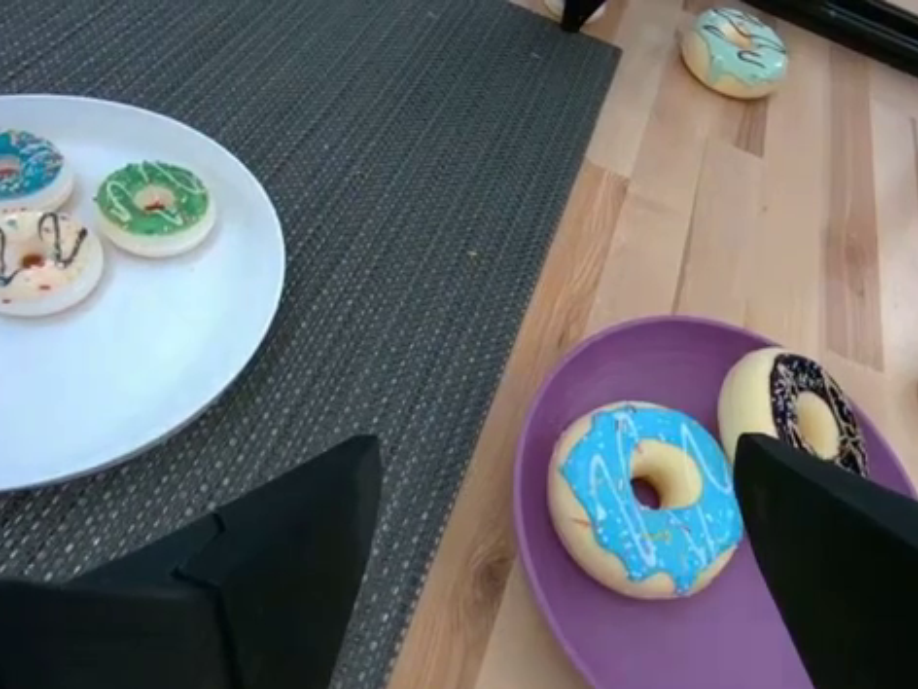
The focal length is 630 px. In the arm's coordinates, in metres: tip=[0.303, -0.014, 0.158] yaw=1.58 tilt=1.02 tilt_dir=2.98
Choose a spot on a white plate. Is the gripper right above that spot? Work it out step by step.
White plate: at (24, 399)
Where the gripper would land: (421, 656)
Gap right in the picture ≈ -0.160 m
Gap up in the picture ≈ 0.078 m
Picture right, in the arm's axes = (cos(yaw), sin(yaw)) = (cos(1.58), sin(1.58)) = (-0.009, 1.000)
Picture up, in the arm's axes = (-sin(yaw), cos(yaw)) = (-1.000, -0.009)
Move = gap right × picture right + gap up × picture up = -0.160 × (-0.009, 1.000) + 0.078 × (-1.000, -0.009) = (-0.077, -0.161) m
Target = tip + move = (0.303, -0.014) + (-0.077, -0.161) = (0.226, -0.175) m
Length of the move = √((-0.077)² + (-0.161)²) = 0.178 m
Lined up (within 0.02 m)? 0.178 ≥ 0.02, so no
